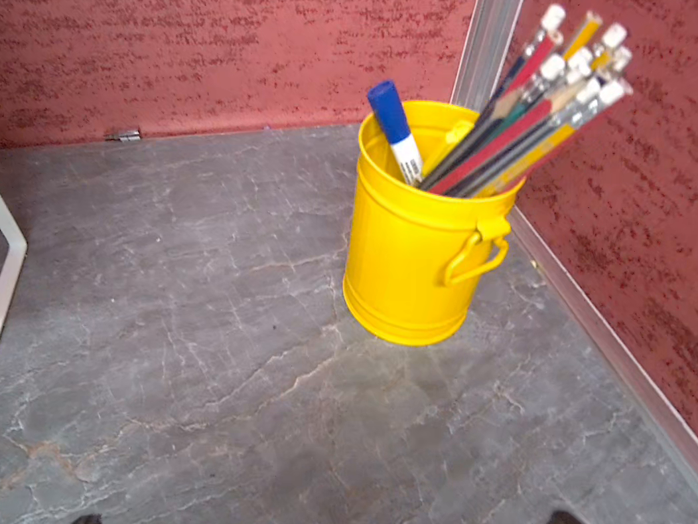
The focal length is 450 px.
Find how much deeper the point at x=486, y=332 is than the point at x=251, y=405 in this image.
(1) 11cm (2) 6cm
2
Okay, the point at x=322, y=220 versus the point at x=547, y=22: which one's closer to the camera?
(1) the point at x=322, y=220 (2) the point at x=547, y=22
2
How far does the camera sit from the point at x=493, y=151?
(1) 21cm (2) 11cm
1
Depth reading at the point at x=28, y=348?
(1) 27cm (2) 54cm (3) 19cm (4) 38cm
1
